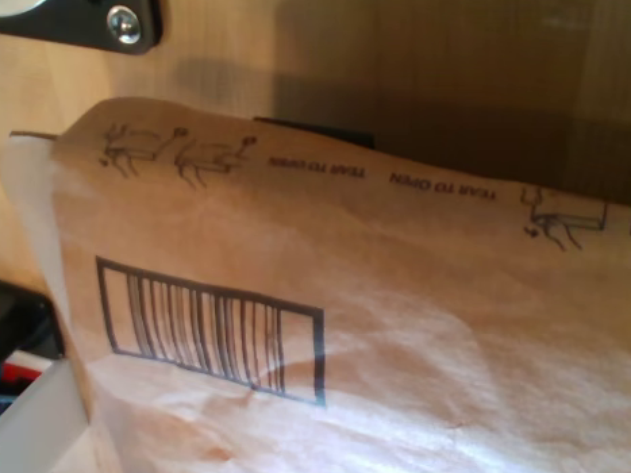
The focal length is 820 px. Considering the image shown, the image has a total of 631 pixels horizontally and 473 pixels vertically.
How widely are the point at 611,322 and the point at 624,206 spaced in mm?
28

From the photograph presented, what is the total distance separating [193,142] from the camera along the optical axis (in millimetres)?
233

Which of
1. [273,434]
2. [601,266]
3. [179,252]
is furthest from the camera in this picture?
[273,434]

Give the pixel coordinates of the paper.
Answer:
(411, 403)

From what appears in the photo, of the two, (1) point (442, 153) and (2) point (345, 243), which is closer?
(2) point (345, 243)

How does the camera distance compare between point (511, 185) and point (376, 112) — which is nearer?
point (511, 185)

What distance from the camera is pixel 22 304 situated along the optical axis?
0.455 m

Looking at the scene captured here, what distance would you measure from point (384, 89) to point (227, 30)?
0.063m

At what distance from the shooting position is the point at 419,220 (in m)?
0.205

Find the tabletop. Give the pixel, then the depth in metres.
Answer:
[439, 65], 0.283 metres

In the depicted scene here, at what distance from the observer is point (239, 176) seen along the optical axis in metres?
0.221

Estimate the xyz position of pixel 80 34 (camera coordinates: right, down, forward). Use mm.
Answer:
(-93, -79, 328)

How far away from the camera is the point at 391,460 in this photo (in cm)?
25.4

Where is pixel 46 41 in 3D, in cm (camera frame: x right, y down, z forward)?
(-10.9, -7.9, 33.8)

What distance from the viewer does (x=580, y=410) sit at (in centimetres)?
20.7

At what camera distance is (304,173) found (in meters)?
0.218

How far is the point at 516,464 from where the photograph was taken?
0.753ft

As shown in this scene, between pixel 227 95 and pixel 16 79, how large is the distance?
10.7cm

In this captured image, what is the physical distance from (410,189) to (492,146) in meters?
0.093
